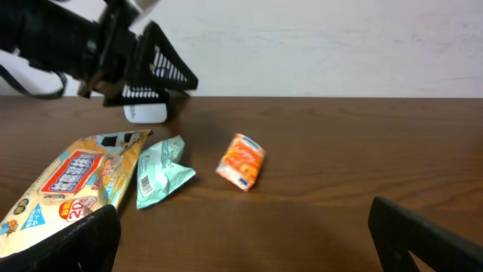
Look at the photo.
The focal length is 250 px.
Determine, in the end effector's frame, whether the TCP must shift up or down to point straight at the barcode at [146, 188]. down
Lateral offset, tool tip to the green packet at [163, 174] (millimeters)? left 98
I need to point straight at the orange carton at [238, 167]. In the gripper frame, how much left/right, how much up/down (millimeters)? left 2; down 105
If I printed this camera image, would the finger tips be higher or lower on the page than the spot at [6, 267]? higher
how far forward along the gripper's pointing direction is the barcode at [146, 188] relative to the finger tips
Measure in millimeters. 181
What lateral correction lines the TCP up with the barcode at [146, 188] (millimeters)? left 118
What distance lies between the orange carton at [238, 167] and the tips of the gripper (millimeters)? 235
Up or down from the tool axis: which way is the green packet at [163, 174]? down
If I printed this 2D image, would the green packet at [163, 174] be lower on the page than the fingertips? no
